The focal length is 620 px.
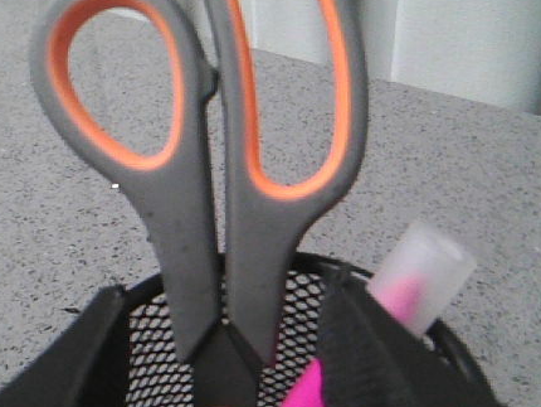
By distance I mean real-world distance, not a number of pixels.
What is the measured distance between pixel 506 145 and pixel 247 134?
0.28 m

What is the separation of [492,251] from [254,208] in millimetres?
204

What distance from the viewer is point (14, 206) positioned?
1.046 feet

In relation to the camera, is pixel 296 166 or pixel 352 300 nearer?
pixel 352 300

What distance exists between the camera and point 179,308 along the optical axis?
0.12 metres

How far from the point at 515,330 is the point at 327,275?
15.2cm

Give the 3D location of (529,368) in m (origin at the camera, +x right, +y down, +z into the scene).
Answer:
(0.095, 0.060, 0.245)

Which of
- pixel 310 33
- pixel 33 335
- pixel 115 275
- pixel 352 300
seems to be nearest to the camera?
pixel 352 300

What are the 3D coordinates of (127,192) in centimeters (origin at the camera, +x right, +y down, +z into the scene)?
(-2.8, -0.2, 11.9)

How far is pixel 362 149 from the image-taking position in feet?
0.40

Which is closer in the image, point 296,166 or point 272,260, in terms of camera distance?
point 272,260

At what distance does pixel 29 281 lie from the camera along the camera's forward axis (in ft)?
0.91

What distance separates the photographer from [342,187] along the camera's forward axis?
0.388ft

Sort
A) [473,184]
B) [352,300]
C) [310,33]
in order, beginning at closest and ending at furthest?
[352,300]
[473,184]
[310,33]

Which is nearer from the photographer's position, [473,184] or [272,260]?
[272,260]

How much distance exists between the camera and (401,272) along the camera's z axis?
0.11m

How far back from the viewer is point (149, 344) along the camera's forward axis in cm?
15.1

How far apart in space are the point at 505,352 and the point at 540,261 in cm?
5.8

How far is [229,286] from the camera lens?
0.401 ft

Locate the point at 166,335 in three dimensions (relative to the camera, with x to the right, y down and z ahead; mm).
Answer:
(-25, 32, 152)

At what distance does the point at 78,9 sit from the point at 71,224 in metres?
0.21

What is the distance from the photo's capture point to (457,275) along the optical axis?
0.367ft

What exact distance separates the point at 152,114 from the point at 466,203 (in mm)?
197
